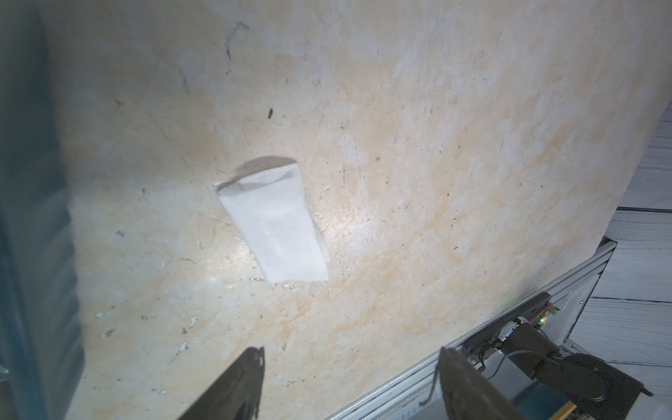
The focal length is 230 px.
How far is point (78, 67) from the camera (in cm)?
9.4
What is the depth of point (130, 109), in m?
0.106
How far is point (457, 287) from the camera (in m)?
0.291
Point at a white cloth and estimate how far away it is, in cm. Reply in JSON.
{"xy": [264, 203], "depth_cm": 13.8}
